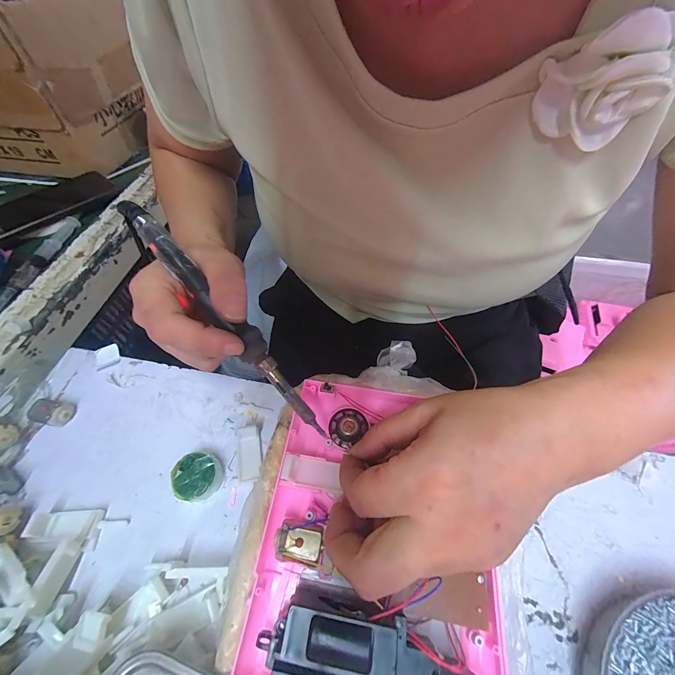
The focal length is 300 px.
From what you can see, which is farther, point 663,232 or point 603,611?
point 663,232

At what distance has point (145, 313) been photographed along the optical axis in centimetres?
16.6

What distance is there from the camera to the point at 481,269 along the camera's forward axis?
0.681 feet

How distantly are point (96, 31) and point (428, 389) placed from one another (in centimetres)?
62.6

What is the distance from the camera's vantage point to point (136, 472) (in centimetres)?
23.2

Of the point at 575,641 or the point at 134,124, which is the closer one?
the point at 575,641

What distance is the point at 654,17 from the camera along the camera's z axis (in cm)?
11.1

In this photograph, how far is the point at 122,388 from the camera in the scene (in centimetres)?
27.1

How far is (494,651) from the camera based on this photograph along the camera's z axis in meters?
0.148

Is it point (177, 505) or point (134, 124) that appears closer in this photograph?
point (177, 505)

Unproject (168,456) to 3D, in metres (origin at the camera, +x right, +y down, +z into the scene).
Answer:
(-0.136, 0.096, 0.238)

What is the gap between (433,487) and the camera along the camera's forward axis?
13.0 cm

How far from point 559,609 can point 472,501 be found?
0.142m

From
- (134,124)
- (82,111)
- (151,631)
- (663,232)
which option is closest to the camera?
(151,631)

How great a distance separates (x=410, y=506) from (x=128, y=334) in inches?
37.32

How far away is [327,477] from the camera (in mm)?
195

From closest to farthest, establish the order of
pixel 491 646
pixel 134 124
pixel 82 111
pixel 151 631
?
pixel 491 646
pixel 151 631
pixel 82 111
pixel 134 124

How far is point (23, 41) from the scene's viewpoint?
0.337 metres

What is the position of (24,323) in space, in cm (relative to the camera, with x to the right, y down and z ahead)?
(-30.5, -1.4, 29.0)

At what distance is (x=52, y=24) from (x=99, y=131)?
0.111m

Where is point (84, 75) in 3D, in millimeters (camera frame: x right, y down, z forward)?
(-344, -357, 405)

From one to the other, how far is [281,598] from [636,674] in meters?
0.197

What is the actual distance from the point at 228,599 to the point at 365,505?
0.102 meters
